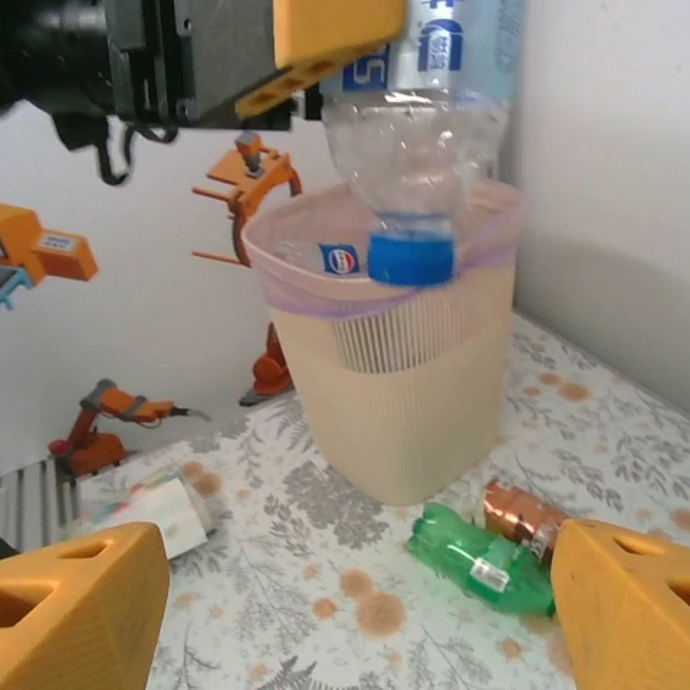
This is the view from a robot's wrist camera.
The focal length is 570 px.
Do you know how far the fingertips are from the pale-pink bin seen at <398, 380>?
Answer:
44.0 centimetres
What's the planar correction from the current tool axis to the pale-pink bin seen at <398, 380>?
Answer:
right by 3.9 centimetres / down by 19.4 centimetres
